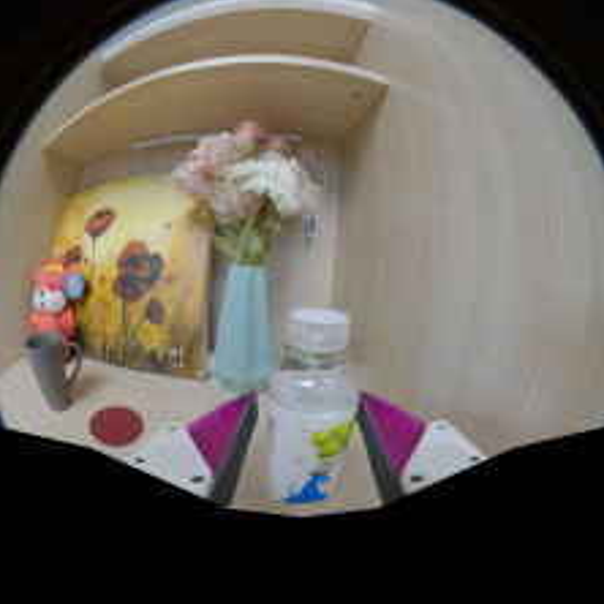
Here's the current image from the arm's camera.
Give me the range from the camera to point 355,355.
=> 34.9 centimeters.
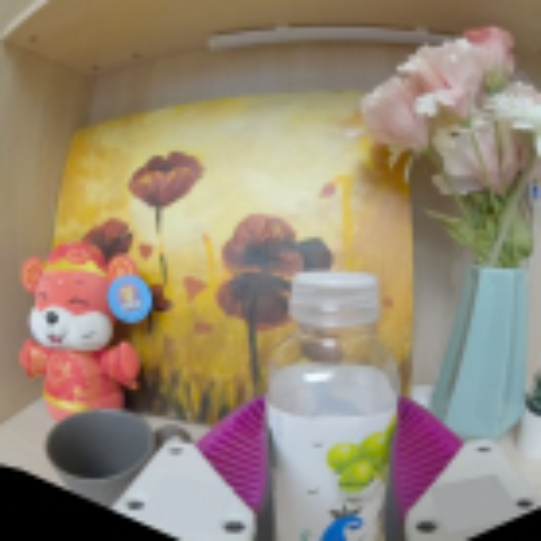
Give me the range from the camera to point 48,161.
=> 41.4 centimeters.
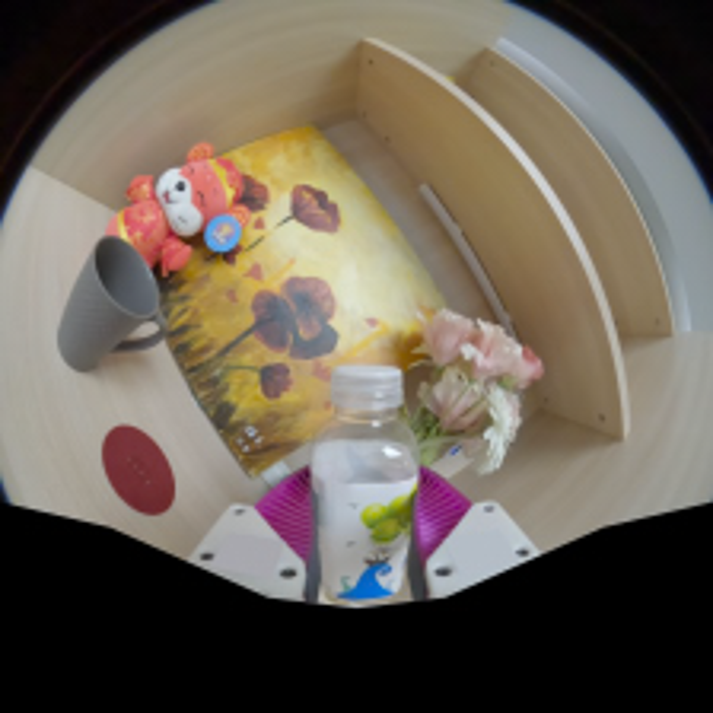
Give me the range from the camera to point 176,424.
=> 27.5 centimeters.
